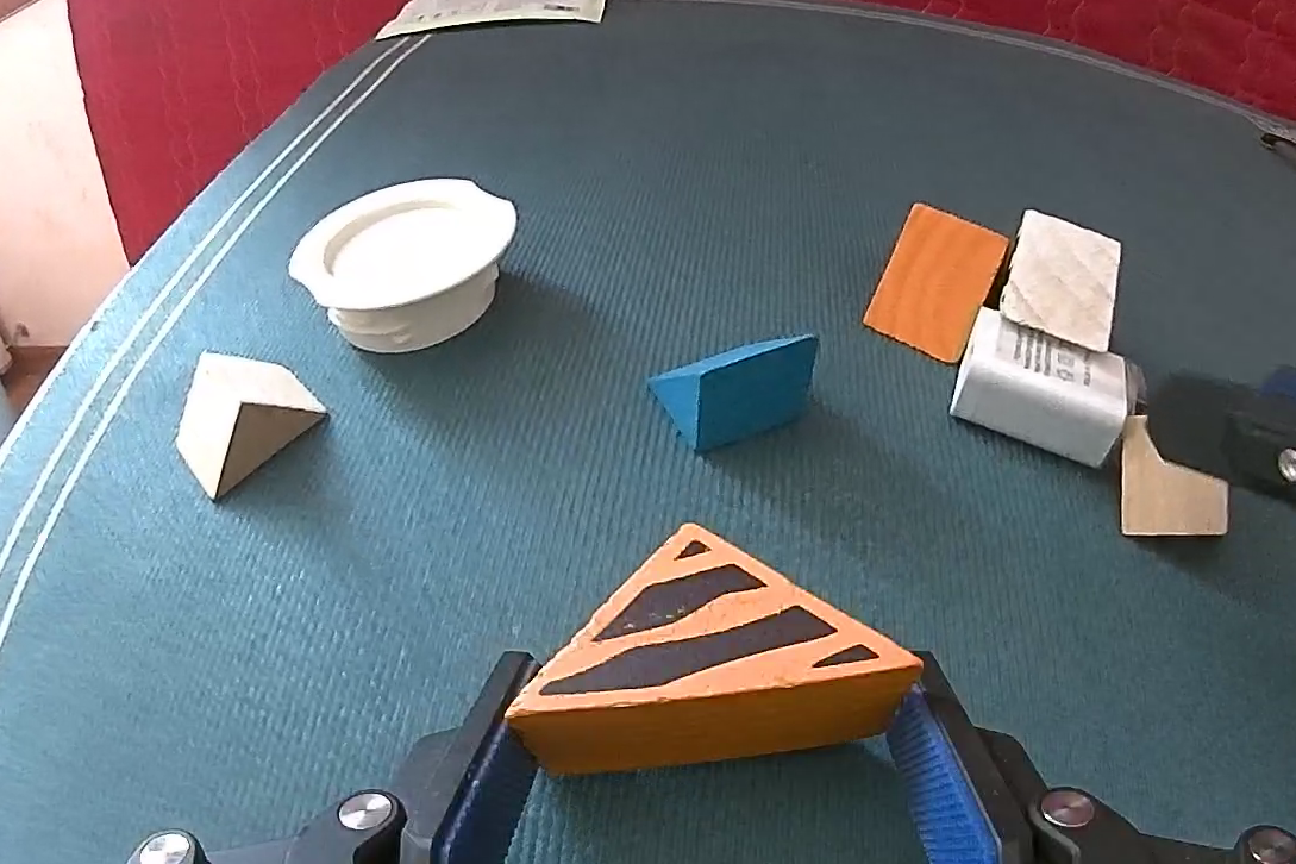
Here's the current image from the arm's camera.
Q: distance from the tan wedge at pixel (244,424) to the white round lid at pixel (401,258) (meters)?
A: Roughly 0.063 m.
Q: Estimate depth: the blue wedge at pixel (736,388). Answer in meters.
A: 0.157 m.
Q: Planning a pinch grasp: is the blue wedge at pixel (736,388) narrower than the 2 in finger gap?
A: yes
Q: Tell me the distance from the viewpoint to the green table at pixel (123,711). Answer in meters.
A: Roughly 0.112 m.
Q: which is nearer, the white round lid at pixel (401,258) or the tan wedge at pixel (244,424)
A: Closer: the tan wedge
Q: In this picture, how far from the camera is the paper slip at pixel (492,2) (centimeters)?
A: Somewhere near 38.8 cm.
